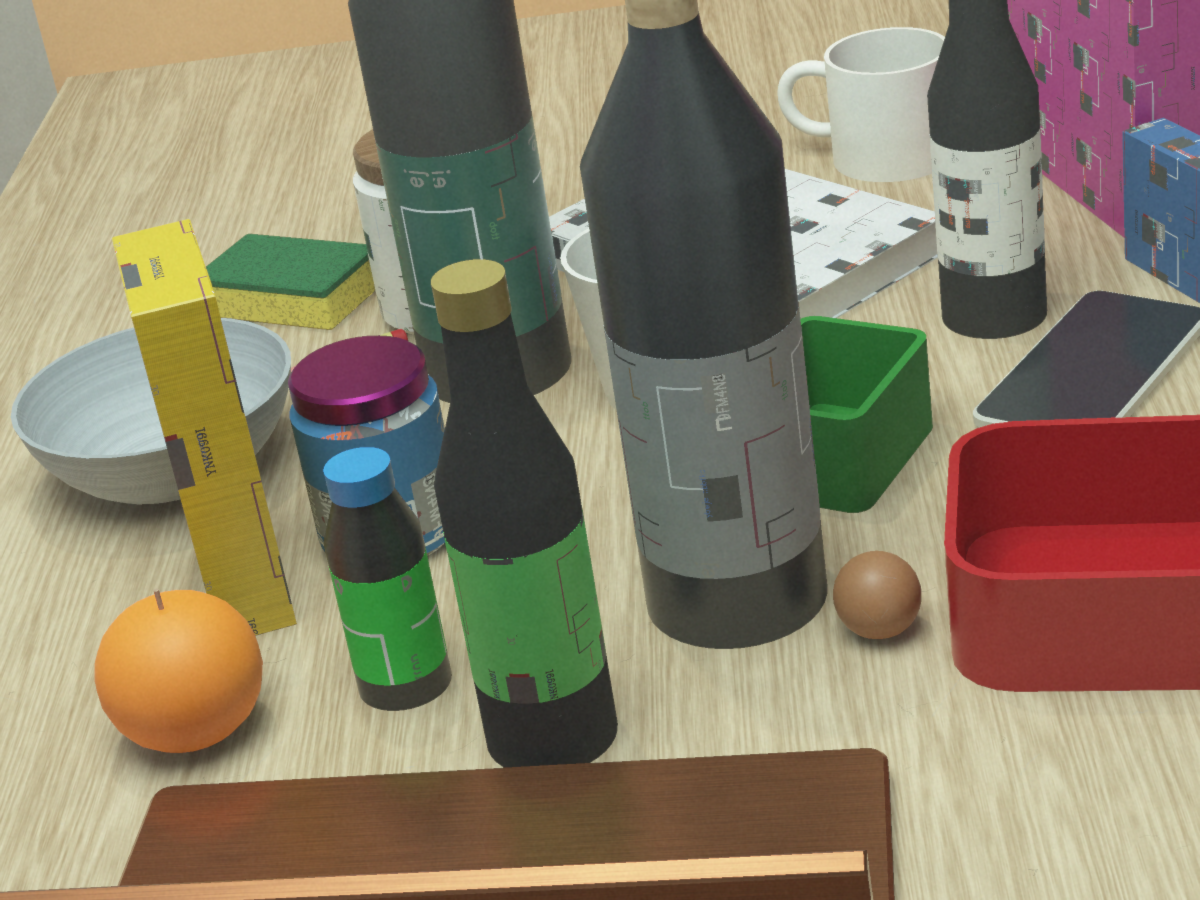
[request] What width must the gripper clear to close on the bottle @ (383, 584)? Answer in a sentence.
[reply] The bottle @ (383, 584) has a width of 4.4 cm.
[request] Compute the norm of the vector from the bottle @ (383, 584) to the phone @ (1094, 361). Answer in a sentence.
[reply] Measured point to point, the bottle @ (383, 584) and the phone @ (1094, 361) are 43.4 cm apart.
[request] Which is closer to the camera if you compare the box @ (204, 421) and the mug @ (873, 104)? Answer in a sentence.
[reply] Weighing the box @ (204, 421) against the mug @ (873, 104) for camera distance, the nearer is the box.
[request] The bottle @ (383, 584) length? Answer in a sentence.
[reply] The object referred to as the bottle @ (383, 584) is roughly 12.7 cm long.
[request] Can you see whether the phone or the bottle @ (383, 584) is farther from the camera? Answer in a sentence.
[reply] For the phone versus the bottle @ (383, 584), the deeper object is the phone.
